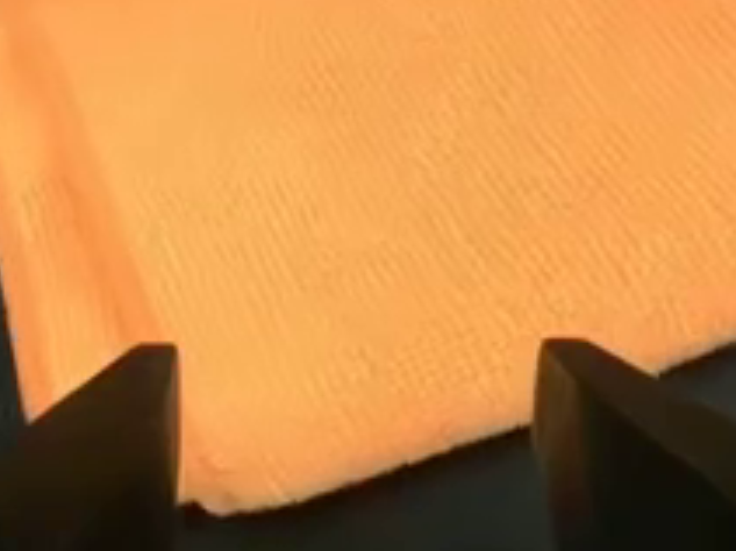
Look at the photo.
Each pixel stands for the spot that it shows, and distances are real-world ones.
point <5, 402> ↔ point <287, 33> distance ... 84mm
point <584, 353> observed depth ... 104mm
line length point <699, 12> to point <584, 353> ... 113mm
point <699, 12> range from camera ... 197mm
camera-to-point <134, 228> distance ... 190mm
